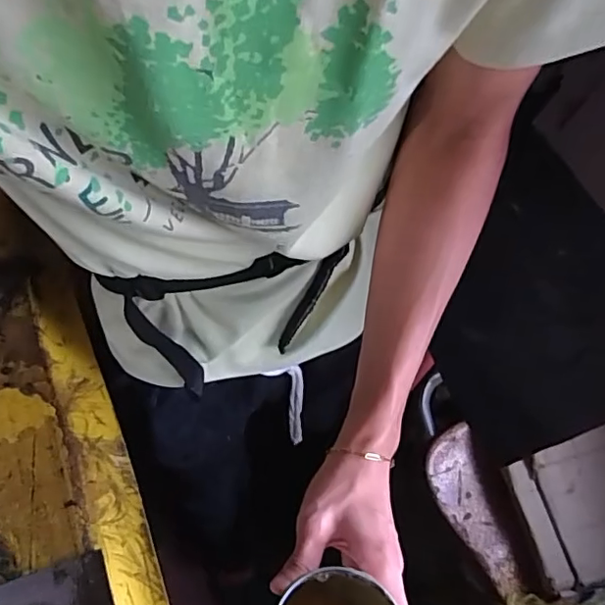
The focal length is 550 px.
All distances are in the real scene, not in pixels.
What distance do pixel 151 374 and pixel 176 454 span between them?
18.0 centimetres

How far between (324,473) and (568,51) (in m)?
0.264

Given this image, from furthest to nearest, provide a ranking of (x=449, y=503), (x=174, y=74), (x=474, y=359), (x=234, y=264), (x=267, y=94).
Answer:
(x=449, y=503)
(x=474, y=359)
(x=234, y=264)
(x=267, y=94)
(x=174, y=74)

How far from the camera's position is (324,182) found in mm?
300

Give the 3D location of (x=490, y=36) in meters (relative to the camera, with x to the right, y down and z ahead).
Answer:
(0.086, -0.121, 0.296)

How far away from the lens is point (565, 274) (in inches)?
19.99

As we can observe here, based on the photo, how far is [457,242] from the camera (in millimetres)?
385

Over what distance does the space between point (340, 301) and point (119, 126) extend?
31.2 cm

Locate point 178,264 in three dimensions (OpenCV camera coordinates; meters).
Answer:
(-0.098, -0.025, 0.426)

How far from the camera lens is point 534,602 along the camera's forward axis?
0.733 metres

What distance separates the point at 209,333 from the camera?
508 mm

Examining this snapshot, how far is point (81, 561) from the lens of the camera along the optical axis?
16.59 inches

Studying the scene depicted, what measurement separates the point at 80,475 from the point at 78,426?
0.053 meters

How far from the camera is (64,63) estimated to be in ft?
0.721

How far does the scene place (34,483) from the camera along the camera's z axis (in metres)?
0.462

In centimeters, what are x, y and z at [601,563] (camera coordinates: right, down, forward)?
(41.3, 37.0, 75.2)

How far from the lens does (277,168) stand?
0.281 meters

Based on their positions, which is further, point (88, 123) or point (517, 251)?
point (517, 251)

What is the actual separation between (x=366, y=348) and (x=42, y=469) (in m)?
0.321

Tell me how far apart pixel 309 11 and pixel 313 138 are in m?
0.060

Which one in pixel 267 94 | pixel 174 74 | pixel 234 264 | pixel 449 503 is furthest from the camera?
pixel 449 503

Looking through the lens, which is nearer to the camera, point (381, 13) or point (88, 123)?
point (381, 13)

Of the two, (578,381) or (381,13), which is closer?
(381,13)
